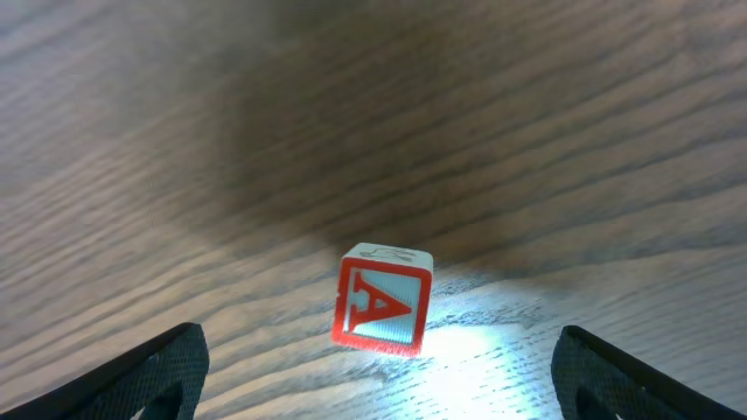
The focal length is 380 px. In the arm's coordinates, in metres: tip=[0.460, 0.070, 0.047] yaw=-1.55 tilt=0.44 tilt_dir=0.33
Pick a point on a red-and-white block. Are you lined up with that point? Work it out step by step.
Red-and-white block: at (385, 272)
Where the gripper would land: (384, 314)
Gap right in the image ≈ 0.000 m
Gap up in the image ≈ 0.013 m
Image right, in the arm's axes = (cos(yaw), sin(yaw)) = (cos(-1.55), sin(-1.55)) = (0.021, -1.000)
Image up, in the arm's axes = (-sin(yaw), cos(yaw)) = (1.000, 0.021)
Move = gap right * image right + gap up * image up = 0.000 * (0.021, -1.000) + 0.013 * (1.000, 0.021) = (0.013, 0.000) m
Target = tip + move = (0.460, 0.070) + (0.013, 0.000) = (0.473, 0.070) m
Distance to move = sqrt(0.013^2 + 0.000^2) = 0.013 m
Lined up (within 0.02 m)? 0.013 < 0.02, so yes
